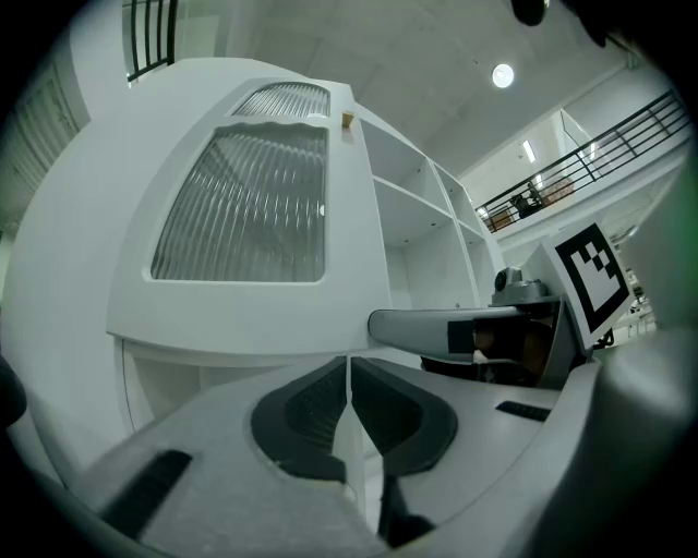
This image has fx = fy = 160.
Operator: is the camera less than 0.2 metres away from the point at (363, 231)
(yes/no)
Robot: Yes.
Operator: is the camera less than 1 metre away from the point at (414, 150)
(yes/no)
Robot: Yes.
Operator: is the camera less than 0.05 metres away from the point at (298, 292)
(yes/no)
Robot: No.
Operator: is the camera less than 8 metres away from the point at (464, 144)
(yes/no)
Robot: Yes.
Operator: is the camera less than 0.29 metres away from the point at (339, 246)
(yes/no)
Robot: Yes.
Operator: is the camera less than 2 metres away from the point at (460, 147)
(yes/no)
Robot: No.
